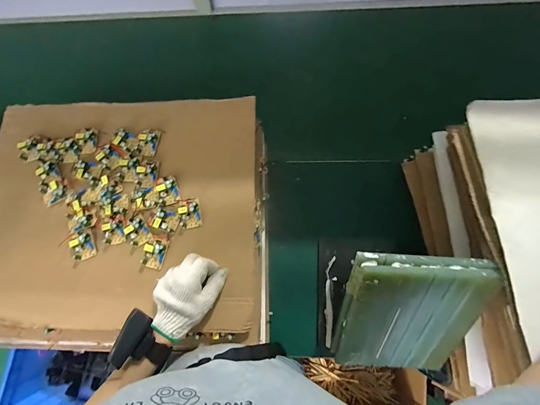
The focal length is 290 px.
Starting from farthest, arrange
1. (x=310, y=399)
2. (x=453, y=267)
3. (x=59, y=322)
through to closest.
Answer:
(x=59, y=322), (x=453, y=267), (x=310, y=399)

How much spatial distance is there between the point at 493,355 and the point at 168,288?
1.491ft

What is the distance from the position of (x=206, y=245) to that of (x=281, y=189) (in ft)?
0.69

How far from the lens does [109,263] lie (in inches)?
19.25

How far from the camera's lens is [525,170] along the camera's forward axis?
432 millimetres

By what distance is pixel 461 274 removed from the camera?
38.7 centimetres

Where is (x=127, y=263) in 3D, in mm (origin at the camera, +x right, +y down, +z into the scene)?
(-244, 105, 486)

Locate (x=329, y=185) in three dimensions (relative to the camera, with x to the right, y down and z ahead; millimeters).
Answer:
(126, -35, 633)

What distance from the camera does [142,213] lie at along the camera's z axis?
1.659 ft

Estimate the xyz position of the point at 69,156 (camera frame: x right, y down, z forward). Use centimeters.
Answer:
(-37.9, -8.6, 52.6)

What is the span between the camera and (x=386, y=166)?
62.1 centimetres

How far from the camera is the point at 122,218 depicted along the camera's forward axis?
1.620ft

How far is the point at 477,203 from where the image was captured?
0.42 m

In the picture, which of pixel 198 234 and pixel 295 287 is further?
pixel 295 287

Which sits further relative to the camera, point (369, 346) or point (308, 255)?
point (308, 255)

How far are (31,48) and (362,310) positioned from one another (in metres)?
1.38

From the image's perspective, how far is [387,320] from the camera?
45.0 cm

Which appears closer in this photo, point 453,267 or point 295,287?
point 453,267

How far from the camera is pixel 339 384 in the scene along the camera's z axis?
1115 millimetres

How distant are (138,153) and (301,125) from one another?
479 mm

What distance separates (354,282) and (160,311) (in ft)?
0.94

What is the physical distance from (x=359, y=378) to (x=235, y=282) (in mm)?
904

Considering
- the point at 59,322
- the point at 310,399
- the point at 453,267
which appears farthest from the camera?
the point at 59,322
